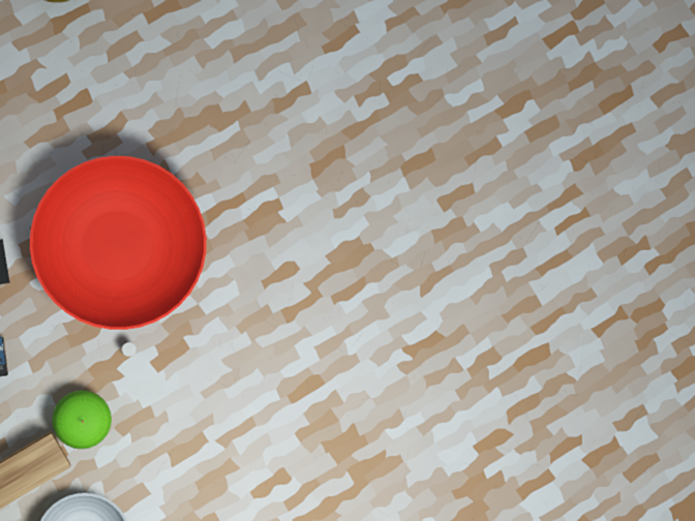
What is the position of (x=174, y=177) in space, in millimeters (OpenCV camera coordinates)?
(-196, -94, 1583)

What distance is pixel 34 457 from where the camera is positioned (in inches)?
60.61

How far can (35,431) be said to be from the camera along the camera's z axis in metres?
1.591

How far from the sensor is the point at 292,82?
1674 millimetres

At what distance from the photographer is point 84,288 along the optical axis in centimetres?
159.9

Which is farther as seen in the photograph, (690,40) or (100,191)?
(690,40)

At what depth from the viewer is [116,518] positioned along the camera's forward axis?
5.202ft

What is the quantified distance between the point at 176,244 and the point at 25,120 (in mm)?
223

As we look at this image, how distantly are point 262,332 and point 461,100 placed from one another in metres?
0.376

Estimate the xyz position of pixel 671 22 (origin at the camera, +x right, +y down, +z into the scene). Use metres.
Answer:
(0.414, -0.304, 1.780)

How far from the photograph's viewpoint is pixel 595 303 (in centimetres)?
173.9

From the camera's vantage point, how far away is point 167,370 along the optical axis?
1.625m

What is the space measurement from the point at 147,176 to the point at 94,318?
0.174 m

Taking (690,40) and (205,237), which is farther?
(690,40)

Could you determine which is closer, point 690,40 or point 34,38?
point 34,38

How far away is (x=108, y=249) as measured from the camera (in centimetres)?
161.4

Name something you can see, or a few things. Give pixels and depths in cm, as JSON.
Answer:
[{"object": "bowl", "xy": [118, 243], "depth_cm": 161.7}, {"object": "block", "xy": [20, 472], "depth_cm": 153.5}]

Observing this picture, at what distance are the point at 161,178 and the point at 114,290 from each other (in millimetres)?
142
